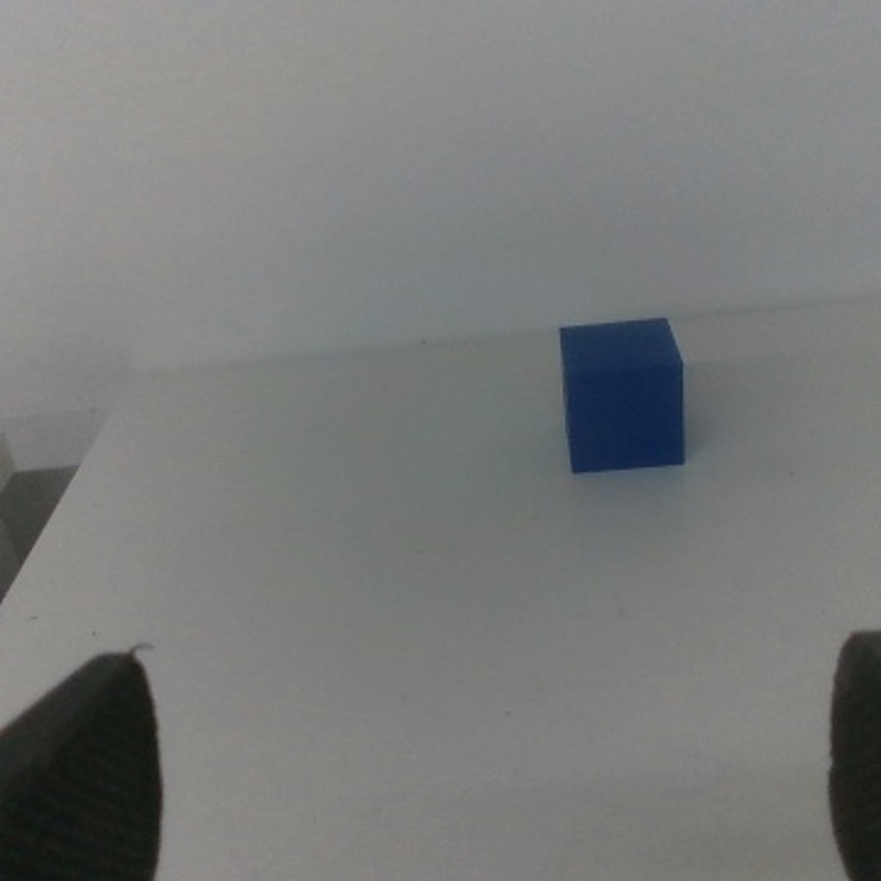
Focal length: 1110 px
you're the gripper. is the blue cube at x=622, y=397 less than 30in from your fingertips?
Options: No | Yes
Yes
